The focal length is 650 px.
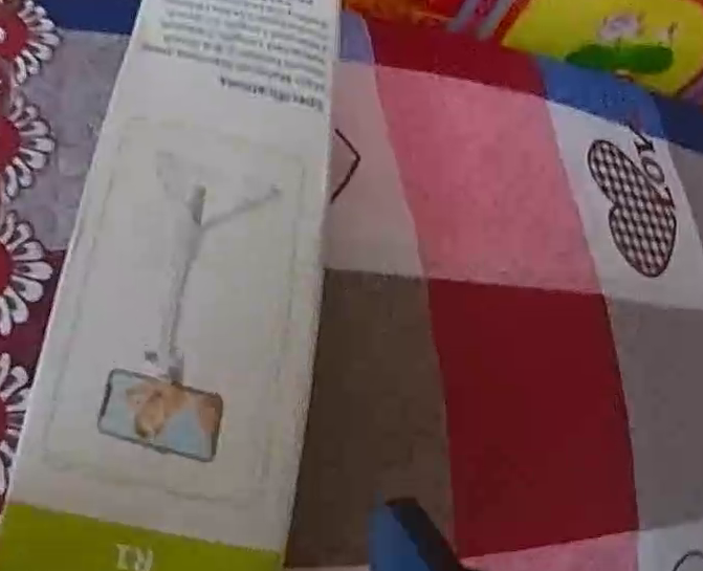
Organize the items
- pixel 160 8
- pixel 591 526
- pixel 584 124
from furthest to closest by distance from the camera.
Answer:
pixel 584 124 > pixel 591 526 > pixel 160 8

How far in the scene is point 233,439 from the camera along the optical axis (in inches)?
4.34

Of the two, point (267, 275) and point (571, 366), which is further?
point (571, 366)

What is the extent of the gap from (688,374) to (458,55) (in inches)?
5.66

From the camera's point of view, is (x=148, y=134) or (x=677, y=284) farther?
(x=677, y=284)

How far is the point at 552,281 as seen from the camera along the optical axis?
0.205 meters

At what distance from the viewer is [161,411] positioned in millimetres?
107

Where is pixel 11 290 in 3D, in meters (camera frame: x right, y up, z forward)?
(-0.083, -0.001, 0.141)

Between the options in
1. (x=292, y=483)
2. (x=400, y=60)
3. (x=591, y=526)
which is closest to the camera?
(x=292, y=483)

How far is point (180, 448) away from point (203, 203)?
0.160 feet

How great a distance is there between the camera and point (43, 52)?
6.61 inches

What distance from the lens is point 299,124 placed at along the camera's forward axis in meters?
0.142

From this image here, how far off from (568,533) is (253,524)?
0.112 m

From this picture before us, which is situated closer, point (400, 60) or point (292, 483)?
point (292, 483)

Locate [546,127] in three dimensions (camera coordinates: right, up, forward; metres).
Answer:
(0.077, 0.059, 0.233)

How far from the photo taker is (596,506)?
181 millimetres

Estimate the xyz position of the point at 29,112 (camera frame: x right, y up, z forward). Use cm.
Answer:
(-8.8, 5.1, 16.1)

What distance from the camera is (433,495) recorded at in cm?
16.3

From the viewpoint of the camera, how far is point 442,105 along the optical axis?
21.6 centimetres

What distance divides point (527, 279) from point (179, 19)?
0.128 m

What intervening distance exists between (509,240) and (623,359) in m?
0.057

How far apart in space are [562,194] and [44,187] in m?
0.172

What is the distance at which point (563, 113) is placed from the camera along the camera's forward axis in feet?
0.790
